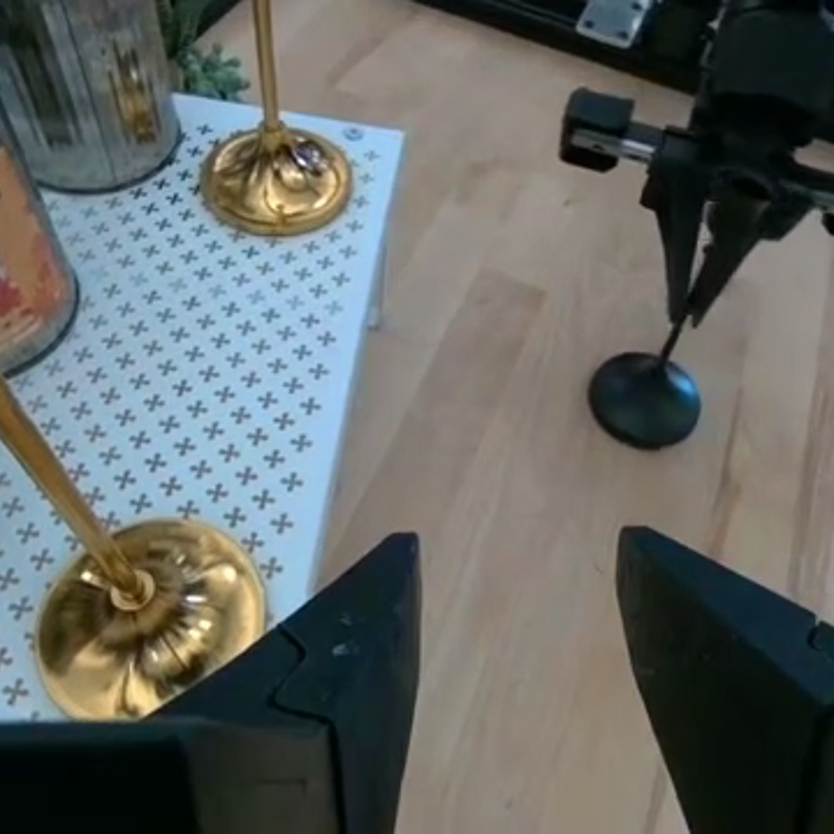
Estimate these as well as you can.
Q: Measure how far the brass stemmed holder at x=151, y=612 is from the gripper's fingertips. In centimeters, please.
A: Approximately 14.5 centimeters
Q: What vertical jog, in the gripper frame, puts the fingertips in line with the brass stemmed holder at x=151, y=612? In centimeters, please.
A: Down by 6.9 centimeters
